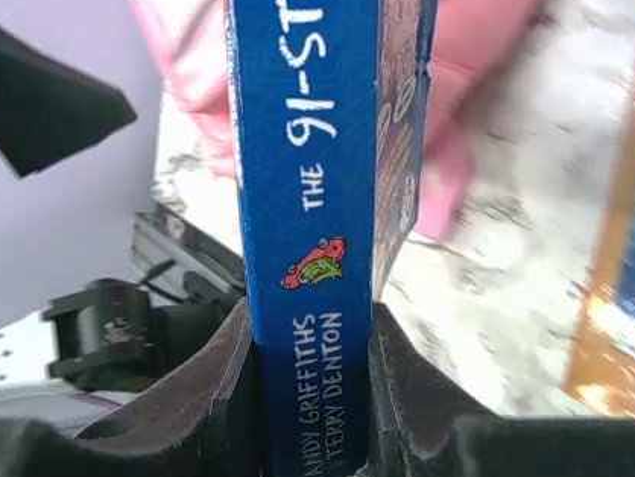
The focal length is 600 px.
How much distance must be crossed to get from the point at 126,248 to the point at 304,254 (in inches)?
29.49

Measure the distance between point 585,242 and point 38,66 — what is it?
0.770 feet

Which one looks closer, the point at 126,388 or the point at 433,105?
the point at 433,105

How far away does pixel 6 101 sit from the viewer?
0.224 metres

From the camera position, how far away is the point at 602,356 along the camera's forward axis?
258 mm

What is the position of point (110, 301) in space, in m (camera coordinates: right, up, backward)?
(-0.167, -0.051, -0.488)

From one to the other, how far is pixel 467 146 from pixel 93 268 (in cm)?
60.0

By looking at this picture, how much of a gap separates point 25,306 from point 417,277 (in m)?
0.583

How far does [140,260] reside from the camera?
78.9cm

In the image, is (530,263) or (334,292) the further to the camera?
(530,263)

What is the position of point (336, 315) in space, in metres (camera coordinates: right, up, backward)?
(0.004, -0.014, -0.108)

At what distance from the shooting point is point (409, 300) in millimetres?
364

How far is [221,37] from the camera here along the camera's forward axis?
38.5 centimetres

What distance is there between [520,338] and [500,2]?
0.165 meters

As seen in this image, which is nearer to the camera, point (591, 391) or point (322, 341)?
point (322, 341)

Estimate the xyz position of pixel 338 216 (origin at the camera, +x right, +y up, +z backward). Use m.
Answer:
(0.003, 0.004, -0.097)

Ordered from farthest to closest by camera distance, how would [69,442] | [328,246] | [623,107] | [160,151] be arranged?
[160,151]
[623,107]
[328,246]
[69,442]

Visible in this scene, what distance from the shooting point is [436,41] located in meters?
0.287

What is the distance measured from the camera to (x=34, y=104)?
22.0 cm

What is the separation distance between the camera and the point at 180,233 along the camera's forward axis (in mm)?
689

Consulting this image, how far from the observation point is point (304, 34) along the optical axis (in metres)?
0.082

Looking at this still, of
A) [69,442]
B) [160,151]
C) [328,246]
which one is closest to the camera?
[69,442]

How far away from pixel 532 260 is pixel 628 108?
8.4 cm
